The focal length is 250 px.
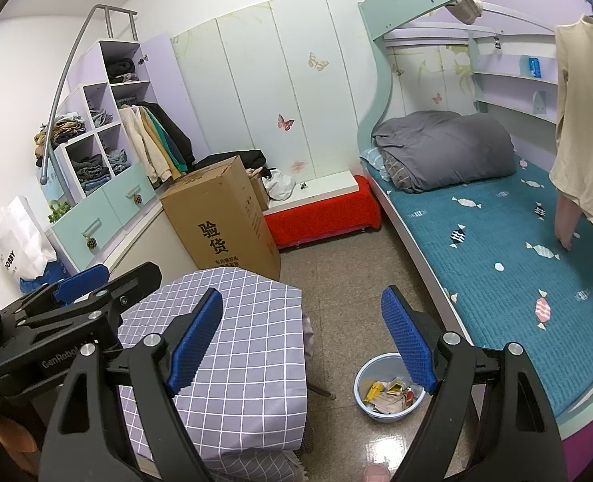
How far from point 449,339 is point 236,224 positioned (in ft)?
4.290

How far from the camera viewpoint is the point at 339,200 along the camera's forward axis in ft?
5.264

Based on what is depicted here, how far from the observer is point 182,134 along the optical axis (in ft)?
5.036

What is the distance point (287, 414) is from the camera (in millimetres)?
335

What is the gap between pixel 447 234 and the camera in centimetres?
91.5

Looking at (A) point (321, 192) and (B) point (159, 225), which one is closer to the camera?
(B) point (159, 225)

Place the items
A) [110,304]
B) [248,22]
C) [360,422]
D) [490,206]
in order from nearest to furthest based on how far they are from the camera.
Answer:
[110,304] → [360,422] → [490,206] → [248,22]

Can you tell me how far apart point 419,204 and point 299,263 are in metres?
0.923

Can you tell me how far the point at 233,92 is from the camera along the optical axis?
4.944 feet

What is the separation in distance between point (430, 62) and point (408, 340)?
2.066 metres

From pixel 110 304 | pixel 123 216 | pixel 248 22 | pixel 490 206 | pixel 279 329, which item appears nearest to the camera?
pixel 110 304

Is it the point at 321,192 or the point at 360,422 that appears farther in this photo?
the point at 321,192

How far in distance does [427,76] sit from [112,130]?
221.4cm

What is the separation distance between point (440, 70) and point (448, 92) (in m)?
0.196

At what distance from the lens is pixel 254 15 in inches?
45.55

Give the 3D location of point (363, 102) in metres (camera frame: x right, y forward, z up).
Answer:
(0.486, 1.543, 1.002)

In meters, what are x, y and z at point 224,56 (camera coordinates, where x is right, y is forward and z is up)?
(-0.526, 1.338, 1.303)

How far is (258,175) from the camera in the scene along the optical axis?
162.8 cm

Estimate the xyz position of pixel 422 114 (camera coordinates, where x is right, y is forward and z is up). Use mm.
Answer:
(924, 1457, 916)

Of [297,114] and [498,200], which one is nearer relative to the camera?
[498,200]

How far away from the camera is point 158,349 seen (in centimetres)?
7.0

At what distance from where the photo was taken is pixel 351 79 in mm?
1446

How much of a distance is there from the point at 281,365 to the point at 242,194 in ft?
3.534
